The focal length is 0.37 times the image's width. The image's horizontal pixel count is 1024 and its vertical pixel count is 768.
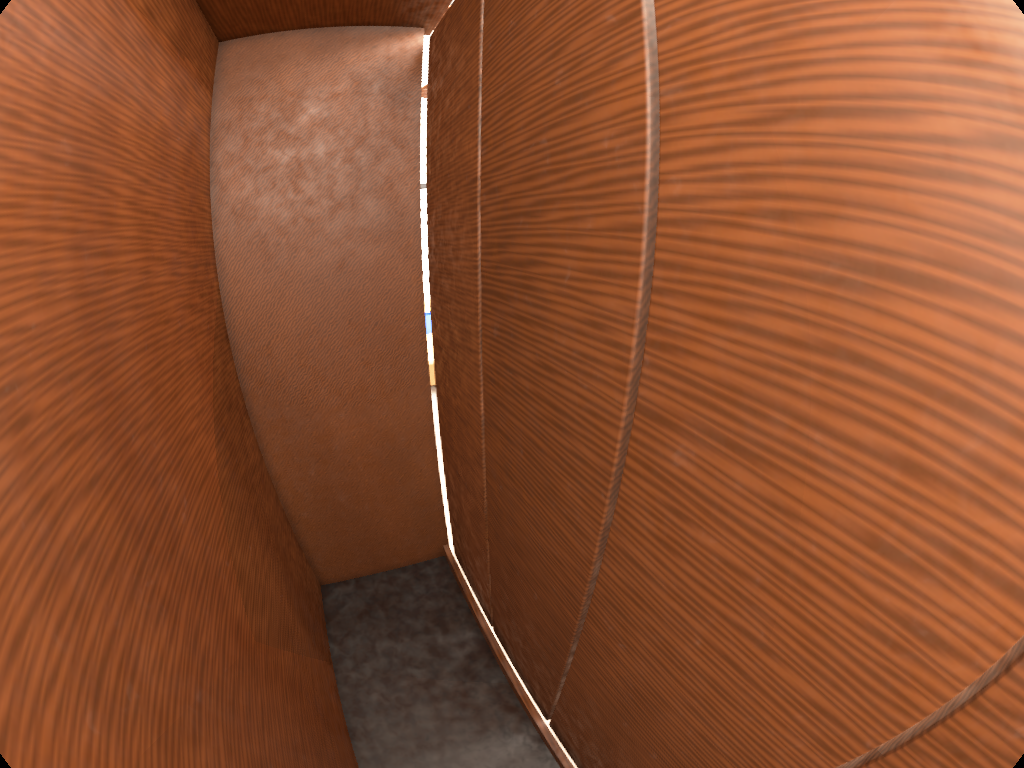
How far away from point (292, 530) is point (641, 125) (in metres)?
1.56

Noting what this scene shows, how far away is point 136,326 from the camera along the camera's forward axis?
394 millimetres

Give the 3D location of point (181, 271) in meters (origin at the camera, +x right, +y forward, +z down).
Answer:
(-0.713, 0.577, -0.243)

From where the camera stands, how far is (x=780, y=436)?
234 mm

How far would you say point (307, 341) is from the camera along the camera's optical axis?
1023mm

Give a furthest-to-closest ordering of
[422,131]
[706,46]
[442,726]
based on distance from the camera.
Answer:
[422,131] → [442,726] → [706,46]

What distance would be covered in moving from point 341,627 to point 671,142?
5.621 feet

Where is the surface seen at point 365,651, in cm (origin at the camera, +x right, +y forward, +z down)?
(-55.3, 111.6, 101.0)

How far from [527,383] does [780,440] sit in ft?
1.38

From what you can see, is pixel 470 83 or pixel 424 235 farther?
pixel 424 235

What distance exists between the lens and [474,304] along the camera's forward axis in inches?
30.57

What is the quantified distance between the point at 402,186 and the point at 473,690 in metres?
1.65

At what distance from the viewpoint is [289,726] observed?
1.574ft

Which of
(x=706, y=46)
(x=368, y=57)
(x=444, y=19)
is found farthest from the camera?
(x=368, y=57)

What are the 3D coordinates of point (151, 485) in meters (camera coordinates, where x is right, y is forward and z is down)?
(-0.549, 0.380, 0.155)

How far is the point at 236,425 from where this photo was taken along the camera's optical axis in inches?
34.26

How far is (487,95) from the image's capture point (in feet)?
1.79

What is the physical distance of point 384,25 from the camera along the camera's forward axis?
2.349 feet

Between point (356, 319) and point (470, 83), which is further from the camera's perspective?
point (356, 319)

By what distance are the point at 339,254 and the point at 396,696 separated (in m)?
1.46

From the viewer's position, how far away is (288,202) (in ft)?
2.77

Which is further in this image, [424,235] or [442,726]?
[424,235]

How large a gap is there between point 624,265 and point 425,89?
1.93 meters
